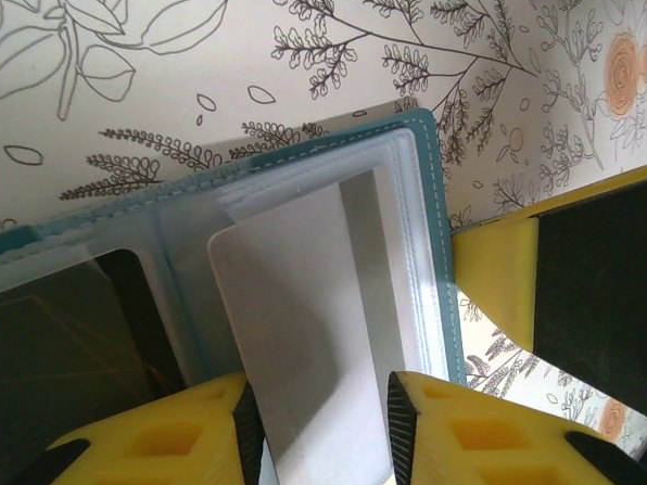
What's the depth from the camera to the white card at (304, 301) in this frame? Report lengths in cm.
Roughly 9.9 cm from the viewpoint.

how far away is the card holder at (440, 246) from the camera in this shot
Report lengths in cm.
That's 13.2 cm.

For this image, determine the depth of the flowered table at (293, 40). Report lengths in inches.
Roughly 3.9 in from the viewpoint.

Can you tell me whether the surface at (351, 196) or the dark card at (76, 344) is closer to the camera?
The dark card at (76, 344) is nearer.

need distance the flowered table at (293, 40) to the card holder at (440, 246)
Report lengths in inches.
My estimate is 2.9 in.

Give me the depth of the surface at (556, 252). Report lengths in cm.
10.0 cm from the camera.

